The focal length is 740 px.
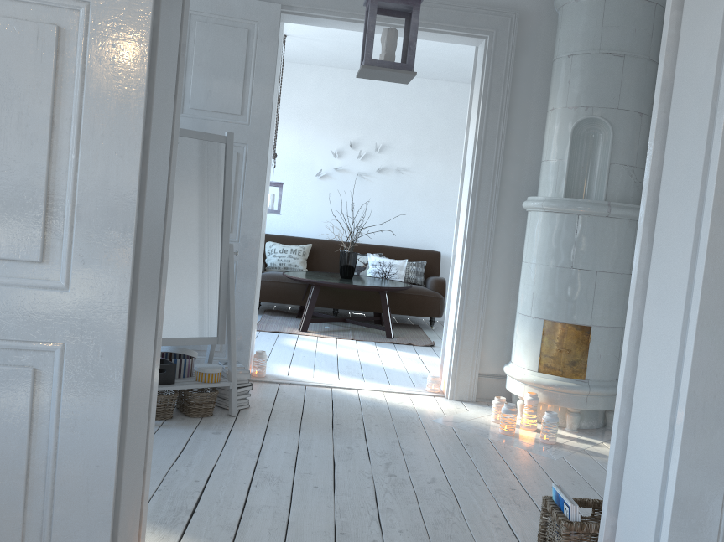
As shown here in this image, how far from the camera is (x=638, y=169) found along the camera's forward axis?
4.27m

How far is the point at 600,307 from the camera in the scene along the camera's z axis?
13.8ft

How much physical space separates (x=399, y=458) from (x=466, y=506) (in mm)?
582

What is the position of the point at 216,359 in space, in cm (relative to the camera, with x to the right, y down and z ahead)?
(-90, 55, 465)

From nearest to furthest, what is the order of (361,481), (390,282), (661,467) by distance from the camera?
1. (661,467)
2. (361,481)
3. (390,282)

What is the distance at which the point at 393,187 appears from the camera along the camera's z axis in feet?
28.6

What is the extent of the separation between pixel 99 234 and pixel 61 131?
225mm

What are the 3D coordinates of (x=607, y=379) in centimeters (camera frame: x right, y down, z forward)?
(142, 63, 426)

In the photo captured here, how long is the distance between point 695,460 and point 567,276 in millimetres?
2592

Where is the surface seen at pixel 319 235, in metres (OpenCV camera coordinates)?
(-0.50, -0.41, 8.70)

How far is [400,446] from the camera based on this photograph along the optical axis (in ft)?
12.1

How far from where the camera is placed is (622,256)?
421 cm

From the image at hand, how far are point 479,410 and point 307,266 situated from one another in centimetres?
417

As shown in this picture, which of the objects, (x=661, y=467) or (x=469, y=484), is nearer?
(x=661, y=467)

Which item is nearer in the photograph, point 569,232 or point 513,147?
point 569,232

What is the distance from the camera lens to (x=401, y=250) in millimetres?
8532

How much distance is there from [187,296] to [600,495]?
2233 millimetres

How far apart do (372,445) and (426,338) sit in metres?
3.74

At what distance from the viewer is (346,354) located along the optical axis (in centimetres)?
604

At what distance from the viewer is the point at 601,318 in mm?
4211

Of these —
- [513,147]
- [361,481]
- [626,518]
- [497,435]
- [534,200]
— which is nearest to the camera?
[626,518]

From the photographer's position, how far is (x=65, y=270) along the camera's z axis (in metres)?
1.60

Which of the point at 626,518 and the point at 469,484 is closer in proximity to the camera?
the point at 626,518
